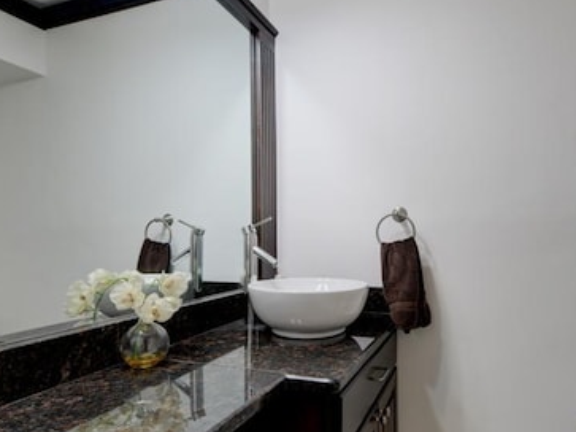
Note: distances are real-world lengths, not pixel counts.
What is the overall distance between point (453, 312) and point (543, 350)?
339 millimetres

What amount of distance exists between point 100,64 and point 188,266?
26.7 inches

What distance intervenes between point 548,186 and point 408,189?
0.50 m

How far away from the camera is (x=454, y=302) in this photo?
4.99ft

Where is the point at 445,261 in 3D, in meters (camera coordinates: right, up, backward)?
(0.62, -0.18, -1.54)

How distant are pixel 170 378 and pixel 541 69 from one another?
158cm

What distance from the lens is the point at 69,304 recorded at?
1.09 metres

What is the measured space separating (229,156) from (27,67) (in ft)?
2.43

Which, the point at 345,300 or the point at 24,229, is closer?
the point at 24,229

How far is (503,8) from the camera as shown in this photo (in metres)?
1.50

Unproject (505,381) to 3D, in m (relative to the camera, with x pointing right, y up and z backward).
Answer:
(0.82, -0.62, -1.43)

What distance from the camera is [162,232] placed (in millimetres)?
1394

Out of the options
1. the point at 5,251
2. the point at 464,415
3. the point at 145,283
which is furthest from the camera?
the point at 464,415

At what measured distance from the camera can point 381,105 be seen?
167 centimetres

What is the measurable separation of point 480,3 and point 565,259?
3.30ft

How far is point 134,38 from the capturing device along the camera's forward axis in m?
1.34

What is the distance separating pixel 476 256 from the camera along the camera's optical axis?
4.90ft

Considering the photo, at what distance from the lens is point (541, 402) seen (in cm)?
137

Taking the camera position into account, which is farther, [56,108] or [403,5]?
[403,5]

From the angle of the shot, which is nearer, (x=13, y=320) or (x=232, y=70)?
(x=13, y=320)

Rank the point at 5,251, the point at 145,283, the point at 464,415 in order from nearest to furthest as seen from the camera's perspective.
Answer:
the point at 5,251 < the point at 145,283 < the point at 464,415

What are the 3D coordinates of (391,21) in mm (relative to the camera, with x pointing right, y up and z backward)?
(428, 781, -1680)

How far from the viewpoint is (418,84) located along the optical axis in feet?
5.31
